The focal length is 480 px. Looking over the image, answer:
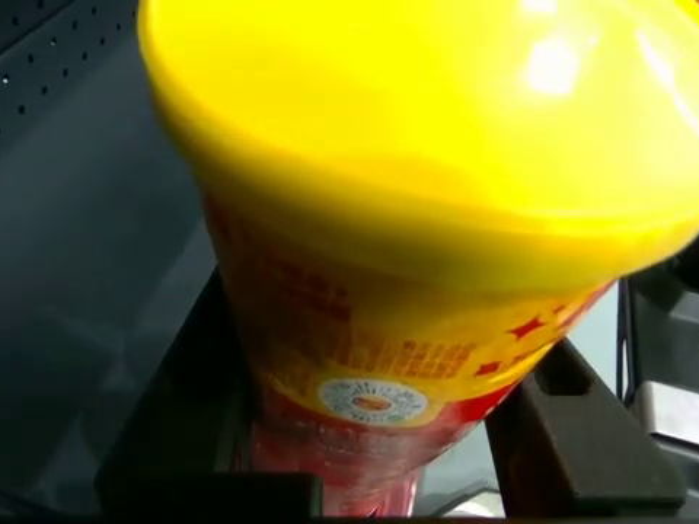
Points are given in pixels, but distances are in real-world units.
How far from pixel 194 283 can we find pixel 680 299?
1.501ft

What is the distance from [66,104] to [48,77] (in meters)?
0.024

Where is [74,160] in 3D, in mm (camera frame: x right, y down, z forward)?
(-189, -69, 322)

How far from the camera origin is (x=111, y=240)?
0.924 ft

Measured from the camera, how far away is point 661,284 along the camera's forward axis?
492mm

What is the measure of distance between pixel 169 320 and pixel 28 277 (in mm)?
87

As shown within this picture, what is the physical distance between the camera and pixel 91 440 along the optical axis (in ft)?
0.699

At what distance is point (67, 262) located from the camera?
269 millimetres

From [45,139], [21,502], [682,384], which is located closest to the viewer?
[21,502]

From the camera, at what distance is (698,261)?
469 mm

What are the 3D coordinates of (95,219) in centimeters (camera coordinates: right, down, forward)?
(-15.8, -2.6, 29.1)

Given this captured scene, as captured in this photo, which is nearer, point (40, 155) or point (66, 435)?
point (66, 435)

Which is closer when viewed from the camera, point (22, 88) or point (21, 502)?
point (21, 502)

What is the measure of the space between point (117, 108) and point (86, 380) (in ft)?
0.743

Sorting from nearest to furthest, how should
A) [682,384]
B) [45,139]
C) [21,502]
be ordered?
1. [21,502]
2. [45,139]
3. [682,384]

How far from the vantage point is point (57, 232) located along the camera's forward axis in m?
0.282

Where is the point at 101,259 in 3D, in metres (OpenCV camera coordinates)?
(-0.144, -0.001, 0.272)

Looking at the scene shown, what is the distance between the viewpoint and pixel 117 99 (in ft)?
1.210

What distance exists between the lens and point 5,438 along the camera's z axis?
20.9 cm

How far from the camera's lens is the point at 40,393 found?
0.223 m

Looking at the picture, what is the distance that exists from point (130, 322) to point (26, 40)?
241 mm

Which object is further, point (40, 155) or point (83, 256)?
point (40, 155)

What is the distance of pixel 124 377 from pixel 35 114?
0.237 m
